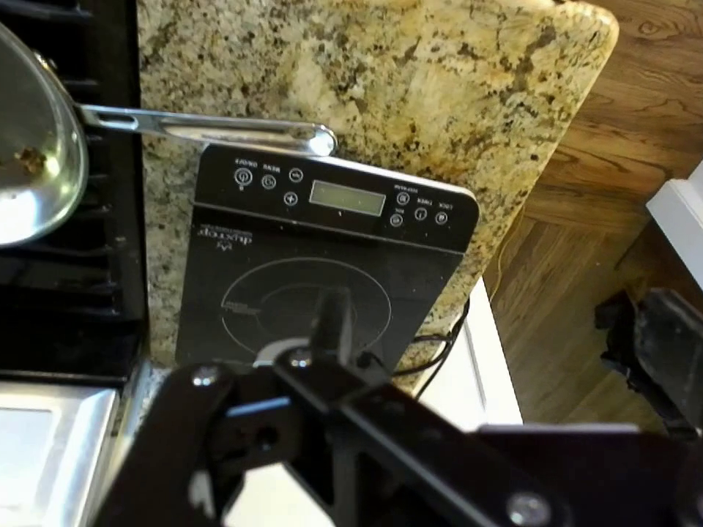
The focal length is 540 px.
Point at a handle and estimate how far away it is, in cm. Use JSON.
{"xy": [277, 136], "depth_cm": 41.3}
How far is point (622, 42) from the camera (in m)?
1.496
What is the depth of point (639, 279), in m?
2.075
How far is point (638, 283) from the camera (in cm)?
208.3
